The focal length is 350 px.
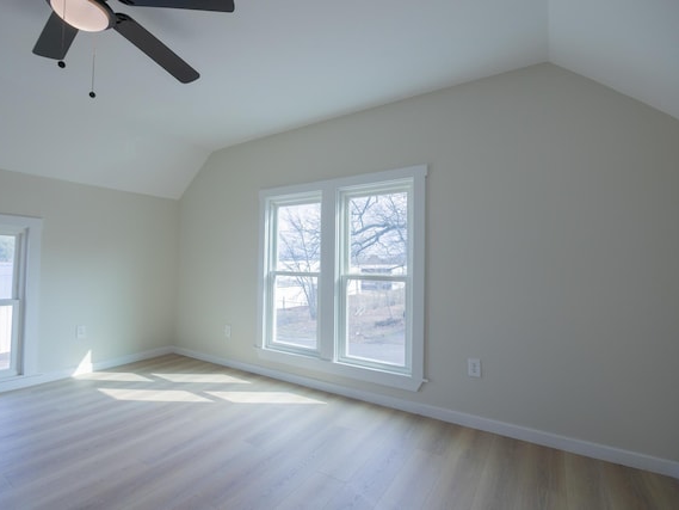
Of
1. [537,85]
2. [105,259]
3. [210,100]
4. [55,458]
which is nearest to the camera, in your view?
[55,458]

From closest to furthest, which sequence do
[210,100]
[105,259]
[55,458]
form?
[55,458] < [210,100] < [105,259]

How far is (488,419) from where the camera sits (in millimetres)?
2550

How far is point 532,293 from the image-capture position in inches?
95.5

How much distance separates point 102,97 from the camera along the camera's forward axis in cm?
284

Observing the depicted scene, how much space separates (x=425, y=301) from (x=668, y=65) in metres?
1.89

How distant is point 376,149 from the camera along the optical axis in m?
3.07

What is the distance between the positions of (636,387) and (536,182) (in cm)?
139

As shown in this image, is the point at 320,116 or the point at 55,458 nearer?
the point at 55,458

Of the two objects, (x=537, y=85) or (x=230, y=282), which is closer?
(x=537, y=85)

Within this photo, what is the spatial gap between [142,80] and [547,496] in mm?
3726

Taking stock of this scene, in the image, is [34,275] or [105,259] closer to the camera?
[34,275]

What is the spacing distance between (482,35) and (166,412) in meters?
3.50

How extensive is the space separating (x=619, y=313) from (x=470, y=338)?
0.90 metres

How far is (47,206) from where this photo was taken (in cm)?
335

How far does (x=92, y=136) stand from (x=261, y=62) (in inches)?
81.6

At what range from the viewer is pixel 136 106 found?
9.93ft

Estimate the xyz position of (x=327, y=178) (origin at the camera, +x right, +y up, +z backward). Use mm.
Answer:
(-120, 731, -3320)

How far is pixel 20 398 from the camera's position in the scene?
115 inches

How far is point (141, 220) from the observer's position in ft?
13.6

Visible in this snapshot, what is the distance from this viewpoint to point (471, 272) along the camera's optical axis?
2.63 m

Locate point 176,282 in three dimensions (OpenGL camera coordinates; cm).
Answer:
(-219, -37, -455)

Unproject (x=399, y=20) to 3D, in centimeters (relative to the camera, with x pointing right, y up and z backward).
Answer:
(33, 132, -198)
